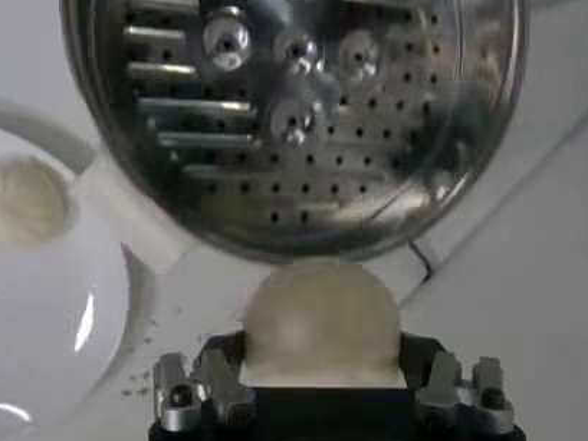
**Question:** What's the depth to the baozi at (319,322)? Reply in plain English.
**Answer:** The depth at the baozi at (319,322) is 8.3 in.

